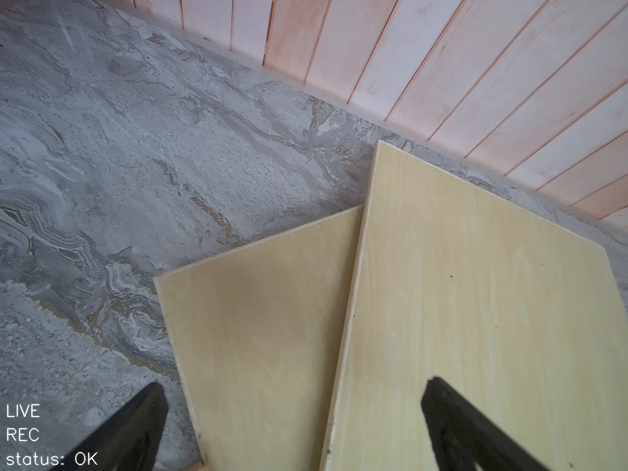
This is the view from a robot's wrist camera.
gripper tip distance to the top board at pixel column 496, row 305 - 21.4 cm.
